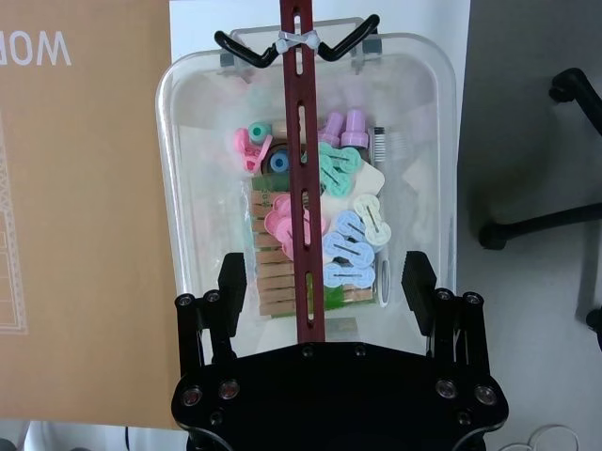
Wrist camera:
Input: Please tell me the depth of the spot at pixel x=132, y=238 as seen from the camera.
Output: Approximately 0.466 m.
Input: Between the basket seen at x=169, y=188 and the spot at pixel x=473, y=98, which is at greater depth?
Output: The spot at pixel x=473, y=98 sits farther back.
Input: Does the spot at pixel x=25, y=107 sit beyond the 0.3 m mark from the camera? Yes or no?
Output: yes
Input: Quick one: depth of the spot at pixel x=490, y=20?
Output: Depth: 0.853 m.
